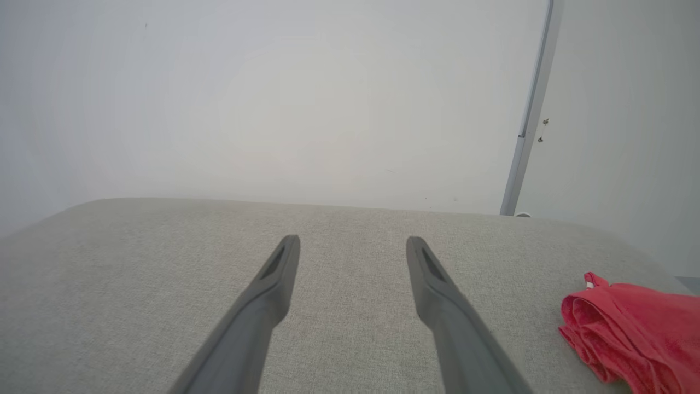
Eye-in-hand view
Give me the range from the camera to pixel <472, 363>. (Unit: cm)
6.2 centimetres
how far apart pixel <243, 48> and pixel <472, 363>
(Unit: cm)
61.0 centimetres
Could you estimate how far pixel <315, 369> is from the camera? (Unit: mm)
217 millimetres
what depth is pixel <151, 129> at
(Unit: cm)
60.8 centimetres
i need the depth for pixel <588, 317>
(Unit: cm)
20.7 centimetres
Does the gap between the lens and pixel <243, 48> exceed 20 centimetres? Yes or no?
yes
